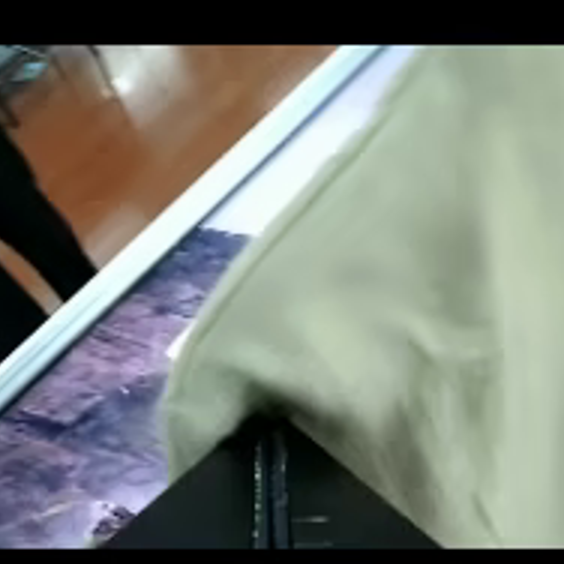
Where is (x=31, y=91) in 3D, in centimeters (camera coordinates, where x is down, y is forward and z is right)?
(-88.8, 333.6, -116.5)

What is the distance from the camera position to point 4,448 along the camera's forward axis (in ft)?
2.804

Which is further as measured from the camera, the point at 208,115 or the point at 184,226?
the point at 208,115

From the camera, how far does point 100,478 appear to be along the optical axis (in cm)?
77.7

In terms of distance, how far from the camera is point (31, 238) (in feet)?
5.349

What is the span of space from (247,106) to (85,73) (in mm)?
1036

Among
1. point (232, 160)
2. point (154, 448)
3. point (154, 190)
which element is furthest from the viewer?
point (154, 190)

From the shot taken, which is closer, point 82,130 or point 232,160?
point 232,160

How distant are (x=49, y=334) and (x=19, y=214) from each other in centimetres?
70.7

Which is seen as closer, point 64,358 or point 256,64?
point 64,358

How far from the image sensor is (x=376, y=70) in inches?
44.00

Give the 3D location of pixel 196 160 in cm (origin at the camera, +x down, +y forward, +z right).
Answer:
(-42.5, 252.1, -29.9)

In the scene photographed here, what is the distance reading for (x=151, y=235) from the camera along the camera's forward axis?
102.6cm

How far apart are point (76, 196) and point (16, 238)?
1.037m

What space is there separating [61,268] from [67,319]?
824mm

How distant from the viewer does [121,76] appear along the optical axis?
3.143m

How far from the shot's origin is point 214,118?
2670 mm

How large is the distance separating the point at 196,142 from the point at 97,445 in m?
1.920

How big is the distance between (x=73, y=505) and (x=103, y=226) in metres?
1.765

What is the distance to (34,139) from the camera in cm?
301.7

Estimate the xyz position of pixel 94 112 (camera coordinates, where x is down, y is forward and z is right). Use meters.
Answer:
(-0.710, 3.005, -0.783)

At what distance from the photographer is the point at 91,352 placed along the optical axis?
913mm

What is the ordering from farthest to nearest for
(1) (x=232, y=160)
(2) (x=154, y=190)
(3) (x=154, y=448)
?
(2) (x=154, y=190) → (1) (x=232, y=160) → (3) (x=154, y=448)
